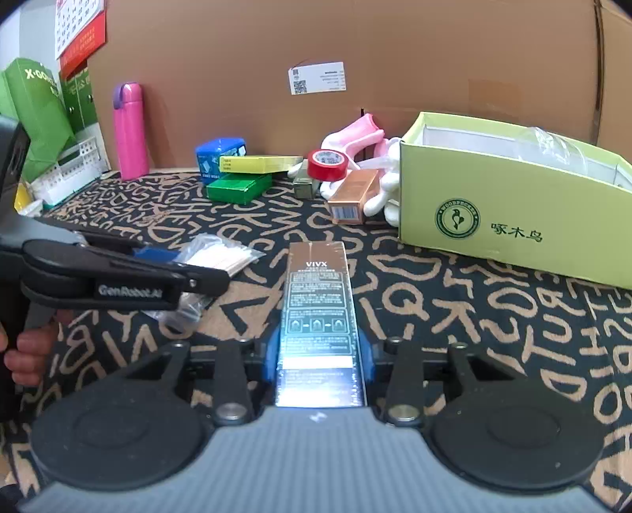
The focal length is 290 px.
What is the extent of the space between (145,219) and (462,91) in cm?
43.3

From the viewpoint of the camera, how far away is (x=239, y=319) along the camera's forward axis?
0.607 ft

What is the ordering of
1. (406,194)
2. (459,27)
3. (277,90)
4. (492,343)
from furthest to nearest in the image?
(277,90)
(459,27)
(406,194)
(492,343)

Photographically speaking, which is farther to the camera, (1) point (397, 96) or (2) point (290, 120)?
(2) point (290, 120)

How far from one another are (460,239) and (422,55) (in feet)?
0.801

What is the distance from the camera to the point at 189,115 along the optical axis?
448 mm

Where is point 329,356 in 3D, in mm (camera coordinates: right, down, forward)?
(5, 41, 112)

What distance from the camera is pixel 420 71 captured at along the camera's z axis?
0.296 m

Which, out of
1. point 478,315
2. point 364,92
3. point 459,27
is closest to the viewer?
point 478,315

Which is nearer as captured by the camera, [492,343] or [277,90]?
[492,343]

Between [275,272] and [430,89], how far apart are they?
11.57 inches

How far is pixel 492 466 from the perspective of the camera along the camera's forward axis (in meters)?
0.034

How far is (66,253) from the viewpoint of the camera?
0.091 meters

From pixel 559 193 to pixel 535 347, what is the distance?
0.359ft

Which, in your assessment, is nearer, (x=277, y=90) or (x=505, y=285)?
(x=505, y=285)

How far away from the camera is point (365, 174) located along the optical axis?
307 mm

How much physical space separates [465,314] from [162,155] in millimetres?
600

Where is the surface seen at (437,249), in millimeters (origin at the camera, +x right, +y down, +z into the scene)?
(100, -4, 231)

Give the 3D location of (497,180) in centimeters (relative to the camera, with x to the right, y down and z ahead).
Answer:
(12.7, -5.2, 17.4)

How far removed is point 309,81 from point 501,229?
31.1 centimetres

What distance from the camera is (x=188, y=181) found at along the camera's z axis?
16.62 inches

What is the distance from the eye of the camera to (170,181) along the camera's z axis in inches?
17.12

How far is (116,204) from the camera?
1.271ft
